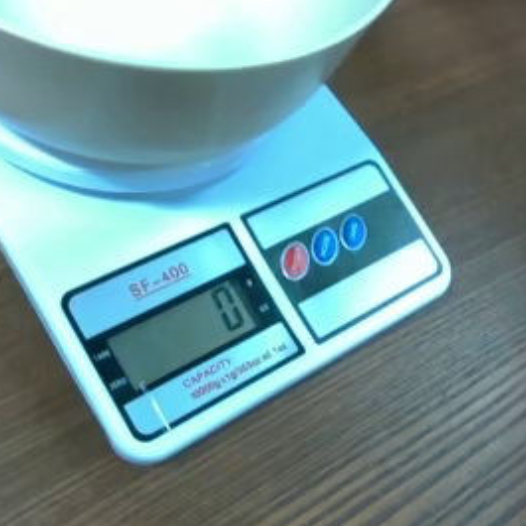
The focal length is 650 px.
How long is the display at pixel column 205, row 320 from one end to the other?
5cm
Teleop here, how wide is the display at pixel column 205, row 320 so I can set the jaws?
2cm
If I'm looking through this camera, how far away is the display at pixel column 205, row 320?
22cm
